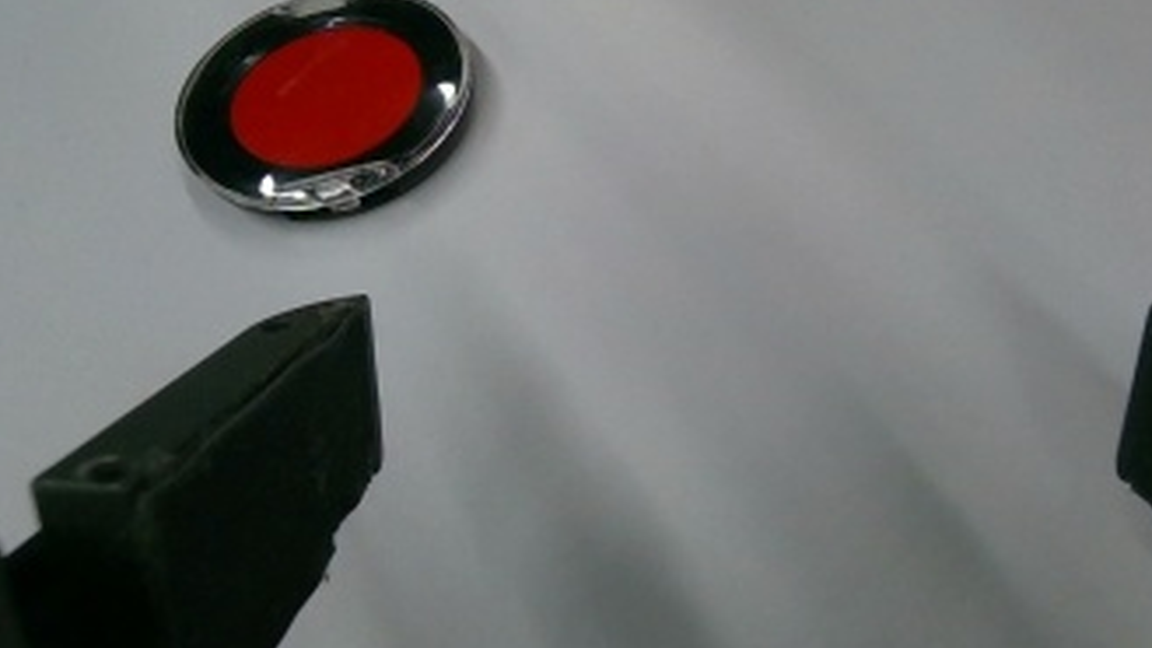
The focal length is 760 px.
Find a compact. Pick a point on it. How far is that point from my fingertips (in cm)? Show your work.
Where the fingertips would meet: pixel (730, 320), depth ≈ 11.2 cm
Compact: pixel (323, 96), depth ≈ 16.0 cm
Ahead = object depth − fingertip depth = 16.0 − 11.2 = 4.8 cm
Right of the fingertips ≈ -8.2 cm
Down from the fingertips ≈ -4.4 cm
Straight-line distance = √(ahead² + right² + down²) = √(4.8² + (-8.2)² + (-4.4)²) = 10.5 cm
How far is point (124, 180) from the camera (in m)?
0.160
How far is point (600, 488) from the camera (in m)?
0.123
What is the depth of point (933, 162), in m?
0.155
